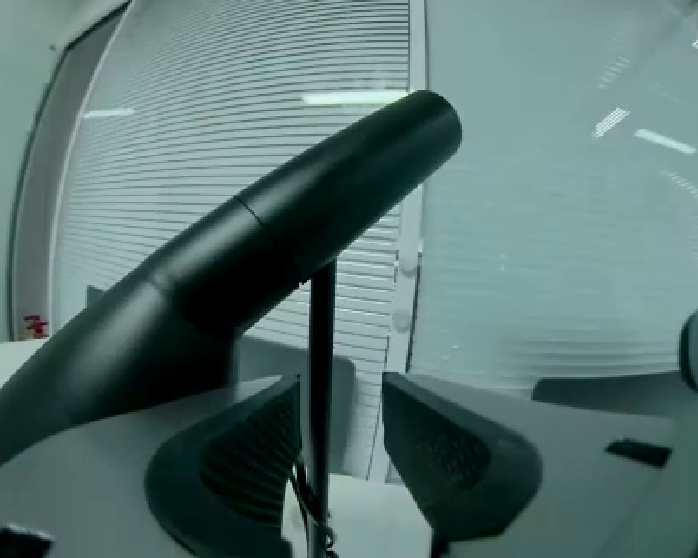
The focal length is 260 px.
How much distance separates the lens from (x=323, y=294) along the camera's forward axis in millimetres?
109

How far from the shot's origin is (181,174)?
54.0cm

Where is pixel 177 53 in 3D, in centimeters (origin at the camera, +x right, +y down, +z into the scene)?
(-53.3, -68.8, 54.1)

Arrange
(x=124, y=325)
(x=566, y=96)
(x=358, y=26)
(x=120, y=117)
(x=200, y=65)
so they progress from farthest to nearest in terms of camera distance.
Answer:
(x=120, y=117) > (x=200, y=65) > (x=358, y=26) > (x=566, y=96) > (x=124, y=325)

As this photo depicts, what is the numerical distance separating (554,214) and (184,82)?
3.126ft

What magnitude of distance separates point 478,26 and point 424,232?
1.633 ft

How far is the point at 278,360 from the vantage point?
18.99 inches

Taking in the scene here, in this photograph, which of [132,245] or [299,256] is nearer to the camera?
[299,256]

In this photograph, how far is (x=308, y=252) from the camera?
9.7 centimetres

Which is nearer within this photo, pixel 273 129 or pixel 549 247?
pixel 549 247

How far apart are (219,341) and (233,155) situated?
21.97 inches

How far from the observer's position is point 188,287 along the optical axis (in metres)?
0.081

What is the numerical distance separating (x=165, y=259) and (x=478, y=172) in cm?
48.7

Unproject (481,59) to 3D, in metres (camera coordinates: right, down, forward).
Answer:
(0.282, -0.444, 0.400)

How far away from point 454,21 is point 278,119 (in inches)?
18.23

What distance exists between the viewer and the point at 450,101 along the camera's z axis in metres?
0.420

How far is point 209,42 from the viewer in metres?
0.520

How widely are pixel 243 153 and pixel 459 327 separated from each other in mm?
558

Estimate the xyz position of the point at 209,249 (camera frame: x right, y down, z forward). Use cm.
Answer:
(-4.9, -1.0, 8.5)

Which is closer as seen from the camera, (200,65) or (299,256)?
(299,256)

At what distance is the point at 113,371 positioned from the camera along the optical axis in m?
0.070

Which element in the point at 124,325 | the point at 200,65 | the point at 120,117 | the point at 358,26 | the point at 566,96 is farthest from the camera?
the point at 120,117

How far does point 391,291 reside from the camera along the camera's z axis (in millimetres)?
453
